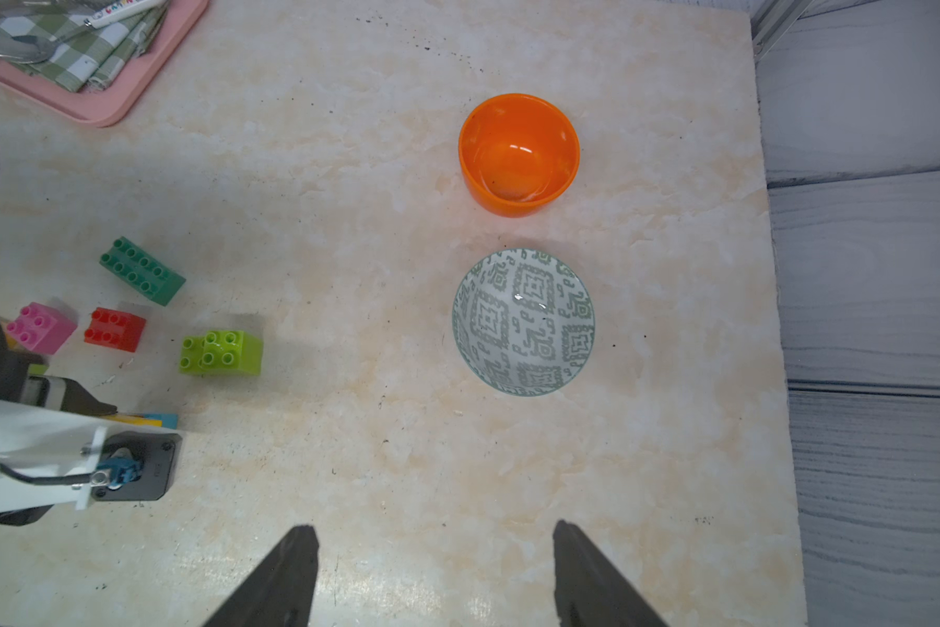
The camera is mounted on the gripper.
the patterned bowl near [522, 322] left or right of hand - right
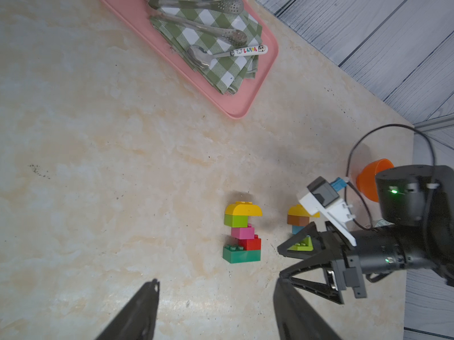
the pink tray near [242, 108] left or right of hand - right
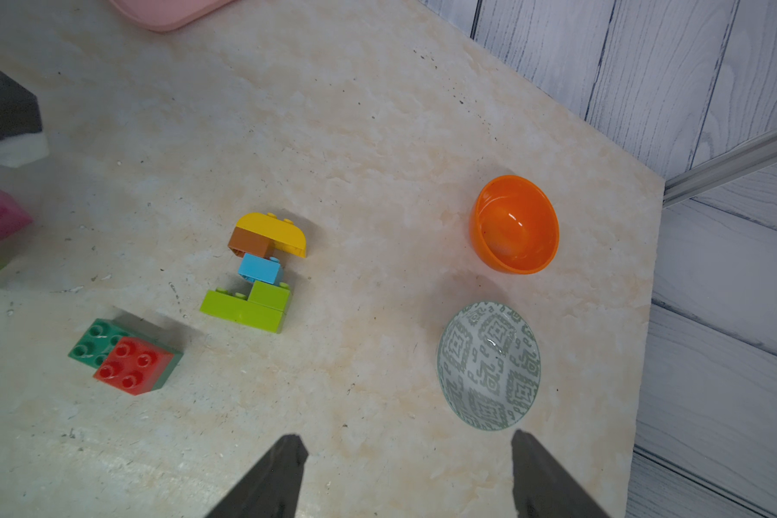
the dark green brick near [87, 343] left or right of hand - left
